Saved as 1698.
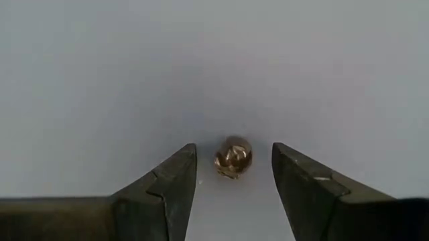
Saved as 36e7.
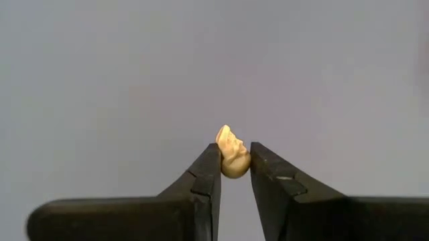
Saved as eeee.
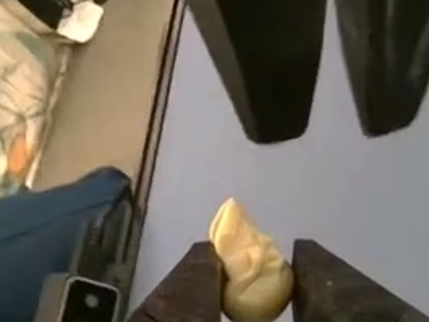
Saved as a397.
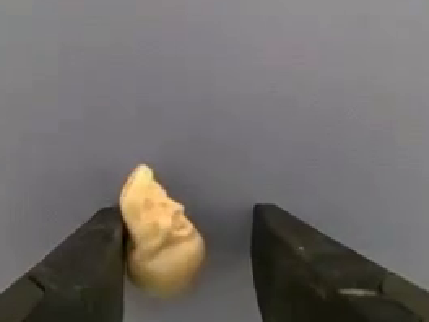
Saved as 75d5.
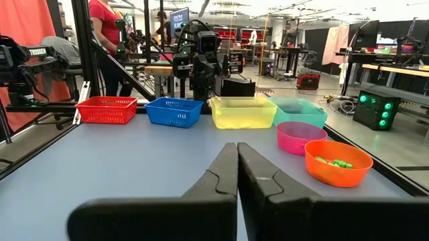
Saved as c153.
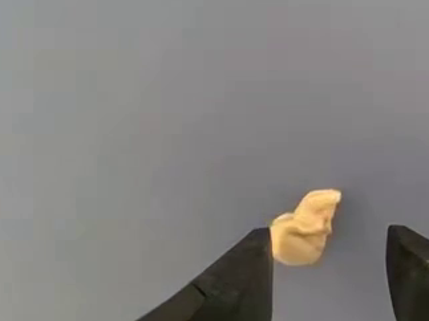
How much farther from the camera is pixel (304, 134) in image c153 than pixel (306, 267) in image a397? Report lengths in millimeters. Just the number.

41

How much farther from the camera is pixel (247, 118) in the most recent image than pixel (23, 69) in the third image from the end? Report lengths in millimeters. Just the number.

27

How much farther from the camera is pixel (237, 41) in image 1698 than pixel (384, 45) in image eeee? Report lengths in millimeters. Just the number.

39

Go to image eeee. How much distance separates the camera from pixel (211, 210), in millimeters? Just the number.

351

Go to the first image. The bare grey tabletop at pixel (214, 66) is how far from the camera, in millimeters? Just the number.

106

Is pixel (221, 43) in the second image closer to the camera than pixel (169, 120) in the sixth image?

No.

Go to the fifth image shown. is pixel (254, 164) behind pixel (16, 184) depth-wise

No.

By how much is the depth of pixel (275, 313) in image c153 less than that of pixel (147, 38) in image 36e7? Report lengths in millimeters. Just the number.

51

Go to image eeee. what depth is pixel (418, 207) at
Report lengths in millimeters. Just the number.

266

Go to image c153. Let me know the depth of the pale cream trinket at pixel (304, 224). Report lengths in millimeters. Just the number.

116

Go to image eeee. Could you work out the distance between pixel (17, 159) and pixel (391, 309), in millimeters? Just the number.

1969

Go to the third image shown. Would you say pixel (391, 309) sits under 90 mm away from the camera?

Yes.

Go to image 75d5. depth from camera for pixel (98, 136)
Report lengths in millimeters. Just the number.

553

